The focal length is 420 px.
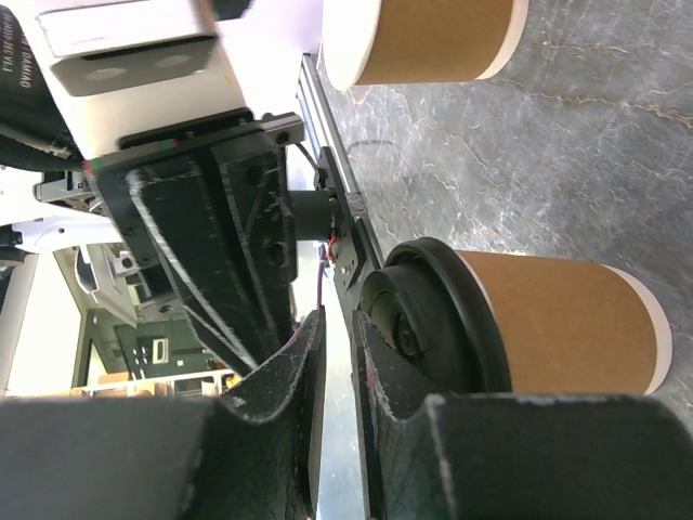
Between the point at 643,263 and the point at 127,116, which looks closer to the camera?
the point at 127,116

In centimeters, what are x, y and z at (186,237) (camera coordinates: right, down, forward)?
(-5.4, -0.8, 14.5)

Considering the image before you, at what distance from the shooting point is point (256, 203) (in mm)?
152

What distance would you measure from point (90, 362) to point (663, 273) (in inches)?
187.52

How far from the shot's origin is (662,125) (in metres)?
0.16

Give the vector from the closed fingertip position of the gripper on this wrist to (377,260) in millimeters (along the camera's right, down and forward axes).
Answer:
(35, -21, 286)

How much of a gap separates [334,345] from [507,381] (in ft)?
1.55

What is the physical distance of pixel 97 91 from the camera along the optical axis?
0.409 ft

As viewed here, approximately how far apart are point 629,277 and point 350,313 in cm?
35.4

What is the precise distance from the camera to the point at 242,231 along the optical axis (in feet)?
0.51

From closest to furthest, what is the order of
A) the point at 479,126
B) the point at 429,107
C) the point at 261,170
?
1. the point at 261,170
2. the point at 479,126
3. the point at 429,107

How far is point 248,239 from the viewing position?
15.6 cm

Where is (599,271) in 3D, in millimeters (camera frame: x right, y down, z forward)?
(100, 4, 165)

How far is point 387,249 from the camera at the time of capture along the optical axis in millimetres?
409

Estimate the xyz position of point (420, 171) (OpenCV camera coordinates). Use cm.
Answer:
(6.1, -7.2, 34.0)

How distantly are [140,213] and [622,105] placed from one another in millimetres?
197

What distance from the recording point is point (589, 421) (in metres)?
0.03

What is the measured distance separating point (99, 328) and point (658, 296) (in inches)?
191.46

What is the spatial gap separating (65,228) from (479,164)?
393 millimetres

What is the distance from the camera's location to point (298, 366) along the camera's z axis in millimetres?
93

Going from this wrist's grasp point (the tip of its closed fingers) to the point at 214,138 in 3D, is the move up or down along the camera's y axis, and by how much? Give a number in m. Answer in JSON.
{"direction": "up", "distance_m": 0.063}

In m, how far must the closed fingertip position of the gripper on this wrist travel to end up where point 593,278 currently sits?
0.10

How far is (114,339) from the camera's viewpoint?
13.741 ft

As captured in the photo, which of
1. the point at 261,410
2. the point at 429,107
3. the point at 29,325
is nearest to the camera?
the point at 261,410

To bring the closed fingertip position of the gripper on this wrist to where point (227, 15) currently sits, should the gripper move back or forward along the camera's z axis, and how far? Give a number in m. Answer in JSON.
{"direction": "back", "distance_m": 0.029}

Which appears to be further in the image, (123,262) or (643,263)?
(123,262)

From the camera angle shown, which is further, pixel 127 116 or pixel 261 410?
pixel 127 116
